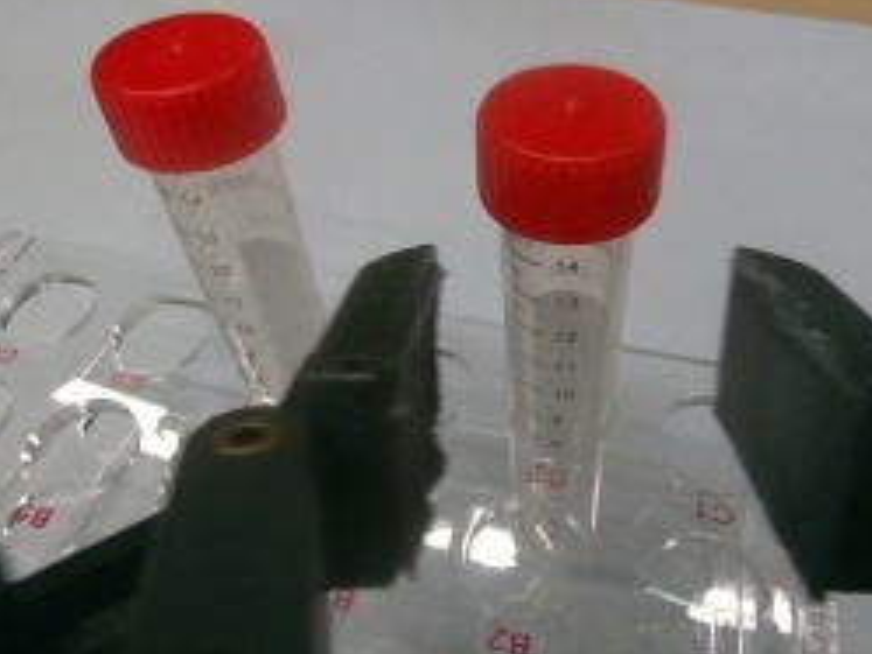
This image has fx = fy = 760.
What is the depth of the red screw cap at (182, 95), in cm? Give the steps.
Physical size ≈ 1.9 cm
Endpoints: (108, 120), (270, 66)
Size in pixels = √((270 - 108)² + (120 - 66)²) = 171 px
Depth = focal length · physical size / size in pixels = 760 · 1.9 / 171 = 8.4 cm
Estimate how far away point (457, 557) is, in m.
0.107
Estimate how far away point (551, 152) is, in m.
0.076
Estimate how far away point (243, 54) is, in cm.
8.9
